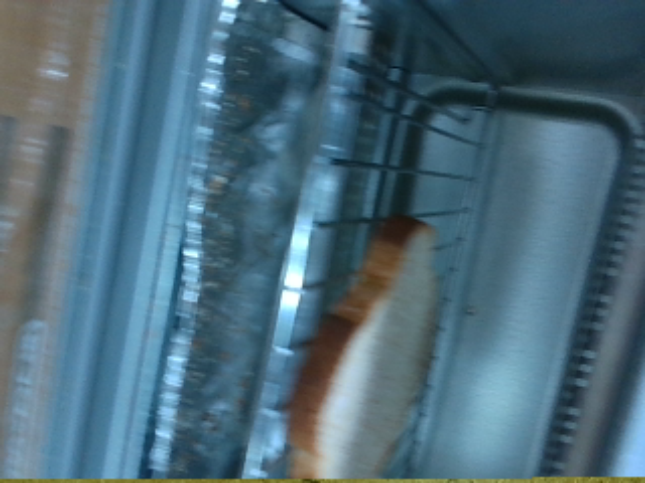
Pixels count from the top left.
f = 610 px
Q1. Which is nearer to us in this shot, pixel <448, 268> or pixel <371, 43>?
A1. Pixel <371, 43>

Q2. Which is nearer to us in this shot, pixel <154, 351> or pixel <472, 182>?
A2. Pixel <154, 351>

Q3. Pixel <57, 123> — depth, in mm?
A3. About 188 millimetres

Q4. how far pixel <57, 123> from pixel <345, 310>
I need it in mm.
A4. About 104 millimetres

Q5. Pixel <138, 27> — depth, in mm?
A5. About 177 millimetres

